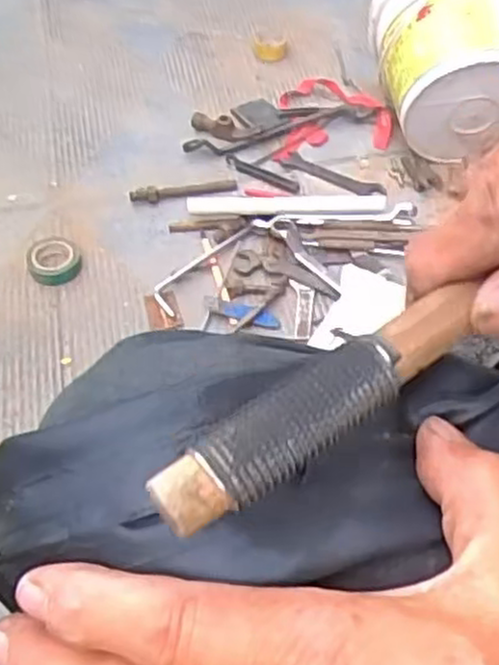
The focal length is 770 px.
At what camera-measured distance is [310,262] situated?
2.781ft

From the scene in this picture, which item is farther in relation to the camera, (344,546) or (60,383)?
(60,383)

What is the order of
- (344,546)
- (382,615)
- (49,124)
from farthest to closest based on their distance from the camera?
(49,124), (344,546), (382,615)

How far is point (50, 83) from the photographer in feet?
3.339

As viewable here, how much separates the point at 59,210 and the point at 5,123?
17.4 centimetres

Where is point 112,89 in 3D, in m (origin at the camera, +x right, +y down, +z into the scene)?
(-0.183, -0.324, 1.016)

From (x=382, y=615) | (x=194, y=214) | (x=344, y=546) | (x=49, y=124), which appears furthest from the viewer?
(x=49, y=124)

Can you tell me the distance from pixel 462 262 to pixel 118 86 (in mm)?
910

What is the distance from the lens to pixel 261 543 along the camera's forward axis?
197 millimetres

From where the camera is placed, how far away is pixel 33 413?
0.760m

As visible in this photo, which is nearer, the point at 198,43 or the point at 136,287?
the point at 136,287

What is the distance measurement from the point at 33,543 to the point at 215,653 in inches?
2.33

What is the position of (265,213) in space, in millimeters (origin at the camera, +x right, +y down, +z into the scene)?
(18, -137, 869)

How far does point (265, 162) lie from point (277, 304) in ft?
0.743

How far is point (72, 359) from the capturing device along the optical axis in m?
0.780

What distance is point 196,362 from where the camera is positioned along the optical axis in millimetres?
226

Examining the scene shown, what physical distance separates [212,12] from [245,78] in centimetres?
14.4

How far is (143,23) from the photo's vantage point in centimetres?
109.1

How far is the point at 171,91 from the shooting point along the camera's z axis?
101.8 cm

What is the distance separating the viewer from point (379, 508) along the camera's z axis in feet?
0.670

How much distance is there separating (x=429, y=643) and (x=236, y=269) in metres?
0.684

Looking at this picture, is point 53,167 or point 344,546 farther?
point 53,167

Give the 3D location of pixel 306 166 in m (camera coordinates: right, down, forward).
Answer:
(0.072, -0.209, 0.950)
